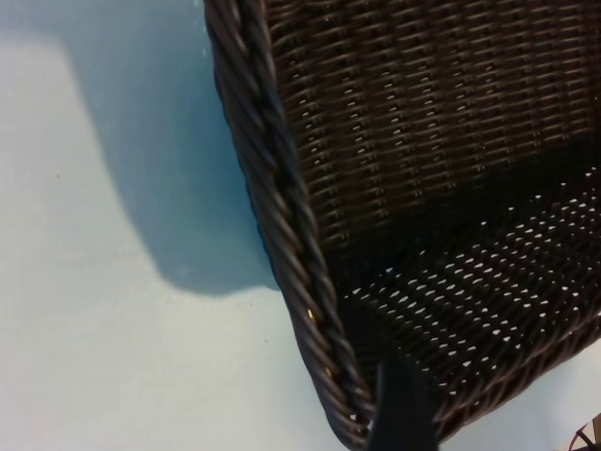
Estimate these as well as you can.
With the spot at (11, 389) set to zero depth, the spot at (252, 259) sits at 35 mm.
The direct distance between the spot at (252, 259) and the spot at (466, 325) works out to 92 mm.
The z-distance from the camera to the spot at (533, 247) is 248 mm.
